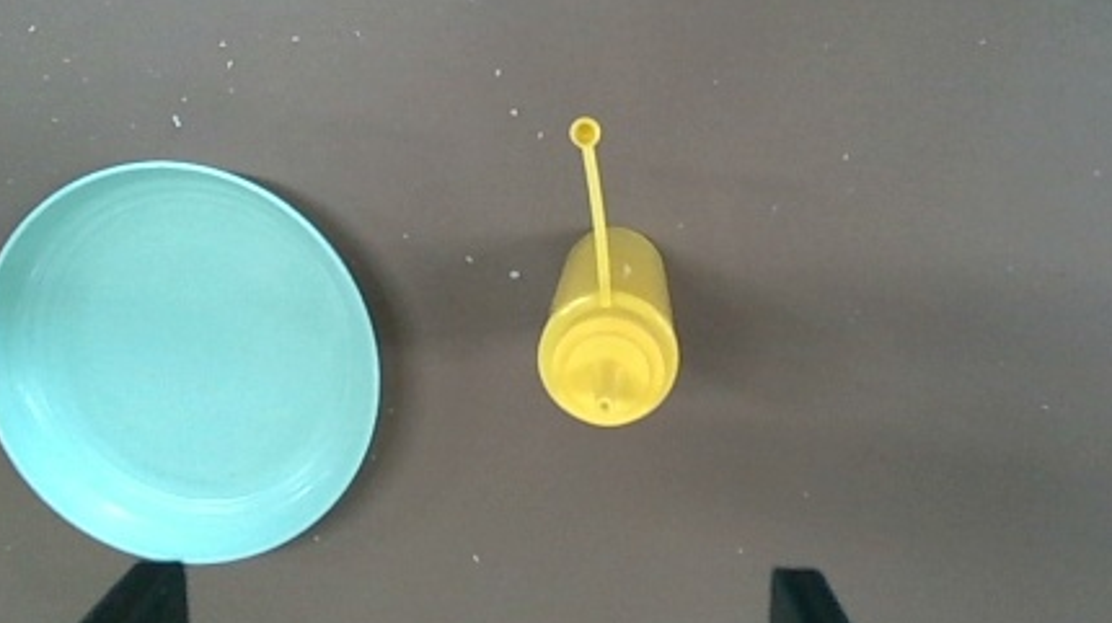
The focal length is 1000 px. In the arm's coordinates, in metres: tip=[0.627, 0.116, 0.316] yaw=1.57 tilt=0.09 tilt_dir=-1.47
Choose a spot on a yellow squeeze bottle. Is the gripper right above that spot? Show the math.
Yellow squeeze bottle: at (609, 352)
Going straight down, the gripper lands at: (562, 341)
Gap right in the image ≈ 0.016 m
Gap up in the image ≈ -0.004 m
Image right, in the arm's axes = (cos(yaw), sin(yaw)) = (cos(1.57), sin(1.57)) = (0.001, 1.000)
Image up, in the arm's axes = (-sin(yaw), cos(yaw)) = (-1.000, 0.001)
Move = gap right × image right + gap up × image up = 0.016 × (0.001, 1.000) + (-0.004) × (-1.000, 0.001) = (0.004, 0.016) m
Goal = tip + move = (0.627, 0.116) + (0.004, 0.016) = (0.631, 0.132) m
Distance to move = √(0.004² + 0.016²) = 0.016 m
Lined up (within 0.02 m)? 0.016 < 0.02, so yes
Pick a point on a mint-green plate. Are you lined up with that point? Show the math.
Mint-green plate: at (177, 339)
Going straight down, the gripper lands at: (562, 341)
Gap right in the image ≈ -0.201 m
Gap up in the image ≈ -0.035 m
Image right, in the arm's axes = (cos(yaw), sin(yaw)) = (cos(1.57), sin(1.57)) = (0.001, 1.000)
Image up, in the arm's axes = (-sin(yaw), cos(yaw)) = (-1.000, 0.001)
Move = gap right × image right + gap up × image up = -0.201 × (0.001, 1.000) + (-0.035) × (-1.000, 0.001) = (0.035, -0.201) m
Goal = tip + move = (0.627, 0.116) + (0.035, -0.201) = (0.662, -0.085) m
Distance to move = √(0.035² + (-0.201)²) = 0.204 m
Lined up (within 0.02 m)? 0.204 ≥ 0.02, so no
